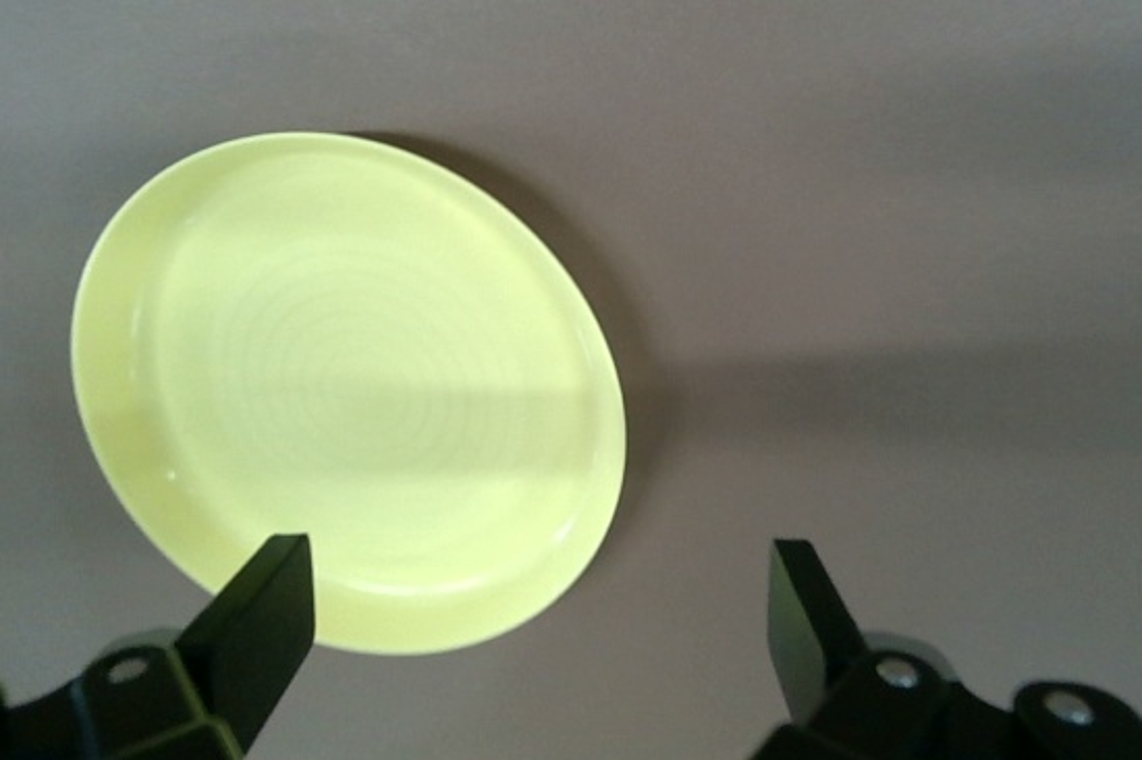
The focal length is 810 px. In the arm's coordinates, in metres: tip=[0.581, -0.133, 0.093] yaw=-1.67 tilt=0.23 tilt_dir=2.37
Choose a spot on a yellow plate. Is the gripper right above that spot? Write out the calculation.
Yellow plate: at (329, 343)
Spot straight below the gripper: (604, 387)
Offset right in the picture: about -0.092 m
Offset up in the picture: about 0.005 m
Picture right, in the arm's axes = (cos(yaw), sin(yaw)) = (cos(-1.67), sin(-1.67)) = (-0.099, -0.995)
Picture up, in the arm's axes = (-sin(yaw), cos(yaw)) = (0.995, -0.099)
Move = offset right * picture right + offset up * picture up = -0.092 * (-0.099, -0.995) + 0.005 * (0.995, -0.099) = (0.014, 0.091) m
Goal = tip + move = (0.581, -0.133) + (0.014, 0.091) = (0.595, -0.042) m
Length of the move = sqrt(0.014^2 + 0.091^2) = 0.092 m
Lined up (within 0.02 m)? 0.092 >= 0.02, so no
